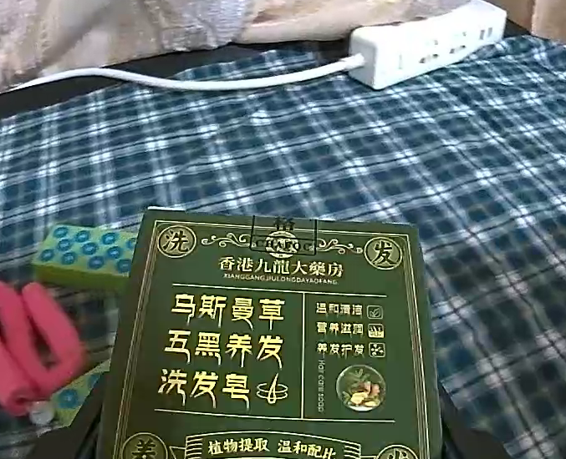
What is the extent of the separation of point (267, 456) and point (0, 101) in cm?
42.5

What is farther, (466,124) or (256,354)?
(466,124)

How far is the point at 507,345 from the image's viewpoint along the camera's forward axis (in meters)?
0.218

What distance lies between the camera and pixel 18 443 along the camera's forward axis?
0.599 ft

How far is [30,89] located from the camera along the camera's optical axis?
40.4 centimetres

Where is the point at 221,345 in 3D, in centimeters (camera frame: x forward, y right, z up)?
(9.7, -1.2, -2.2)

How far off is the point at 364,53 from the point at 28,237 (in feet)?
0.900

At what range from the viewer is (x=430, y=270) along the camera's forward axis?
254 millimetres

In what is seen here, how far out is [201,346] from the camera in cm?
9.7

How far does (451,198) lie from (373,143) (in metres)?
0.070

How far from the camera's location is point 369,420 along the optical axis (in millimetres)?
90

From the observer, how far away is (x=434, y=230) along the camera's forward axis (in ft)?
0.902

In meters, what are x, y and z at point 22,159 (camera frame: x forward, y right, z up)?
(0.334, -0.186, 0.051)

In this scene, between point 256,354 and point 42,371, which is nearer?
point 256,354

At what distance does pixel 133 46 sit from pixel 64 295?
10.14 inches

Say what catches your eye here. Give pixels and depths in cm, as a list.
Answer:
- checked worktop [475, 182]: 30.4 cm
- dark green soap box [272, 361]: 9.6 cm
- green studded brick [86, 253]: 24.6 cm

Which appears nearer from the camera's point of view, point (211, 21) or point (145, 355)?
point (145, 355)

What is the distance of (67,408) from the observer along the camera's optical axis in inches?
7.21
